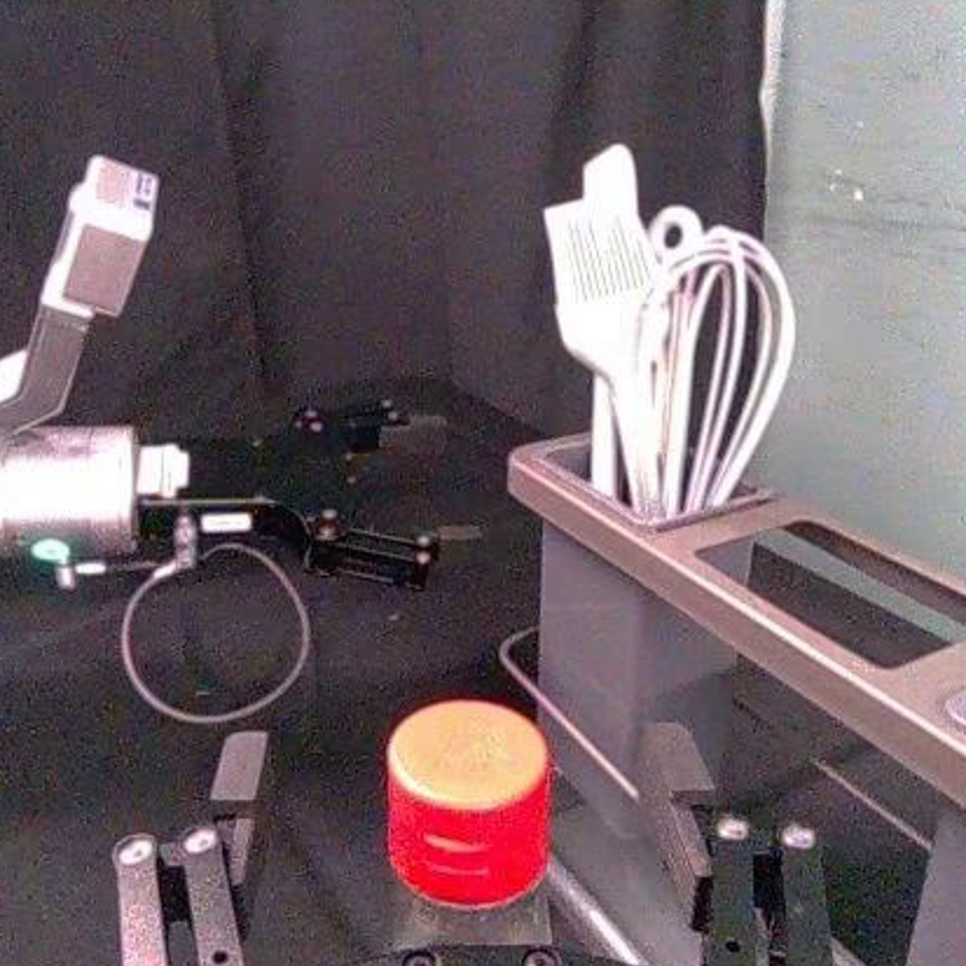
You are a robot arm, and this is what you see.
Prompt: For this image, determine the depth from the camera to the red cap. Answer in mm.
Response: 161

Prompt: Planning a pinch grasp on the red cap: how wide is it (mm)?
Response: 27

